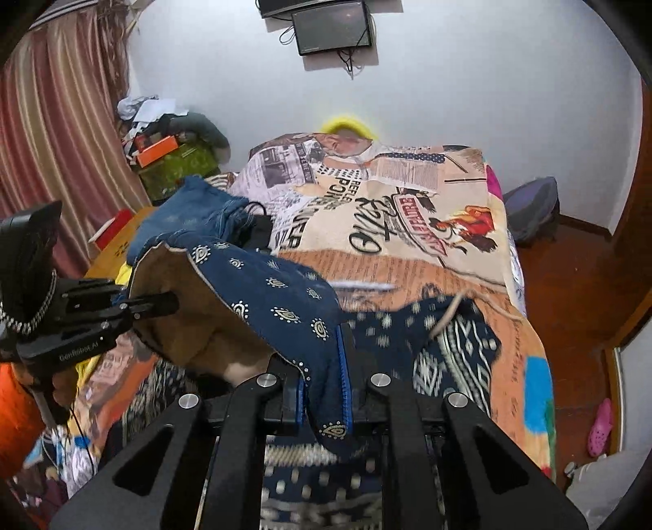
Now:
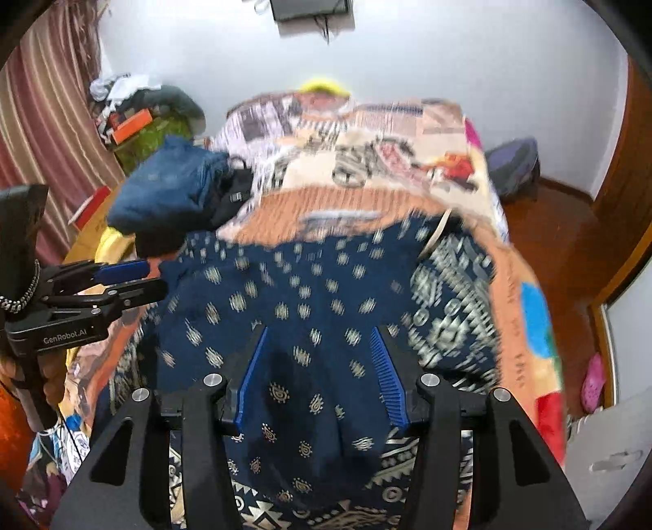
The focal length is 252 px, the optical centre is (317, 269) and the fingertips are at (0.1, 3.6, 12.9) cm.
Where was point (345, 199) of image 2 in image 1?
[360, 269]
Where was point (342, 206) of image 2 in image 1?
[357, 276]
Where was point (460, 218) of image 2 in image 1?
[472, 300]
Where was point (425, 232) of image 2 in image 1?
[433, 320]
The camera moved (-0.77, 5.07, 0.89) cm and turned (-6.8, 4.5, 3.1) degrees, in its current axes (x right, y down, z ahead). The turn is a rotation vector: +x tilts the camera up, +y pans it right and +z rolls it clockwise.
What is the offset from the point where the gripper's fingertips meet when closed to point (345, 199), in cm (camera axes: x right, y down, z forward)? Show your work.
Same point in image 1: (360, 269)
Lens distortion: small
Without the rotation = (360, 269) rotated by (6.8, -4.5, -3.1) degrees = (339, 237)
Shift in y = 237 - 199 = 38 px
Pixels from centre = 237 - 269 = -32 px
Depth = (focal length × move down - pixels from centre × move ahead) / shift = (252 × 5.07 - (-32) × 0.89) / 38 = (1277.64 - (-28.48)) / 38 = 1306.12 / 38 = 34.4 cm
Right of the camera ≈ 3.9 cm
Down from the camera ≈ -9.9 cm
From the fingertips = (right, down, depth) - fingertips = (3.9, -9.9, 34.4) - (0.1, 3.6, 12.9) = (3.8, -13.5, 21.5) cm
If I closed now, would that point be between the fingertips? no
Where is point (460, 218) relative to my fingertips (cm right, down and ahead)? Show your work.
Same point in image 1: (472, 300)
Lens distortion: too large to triangulate
Depth by eye ≈ 23.3 cm
Right of the camera ≈ 15.2 cm
Down from the camera ≈ -5.4 cm
From the fingertips = (right, down, depth) - fingertips = (15.2, -5.4, 23.3) - (0.1, 3.6, 12.9) = (15.1, -9.0, 10.4) cm
If I closed now, would that point be between the fingertips? no
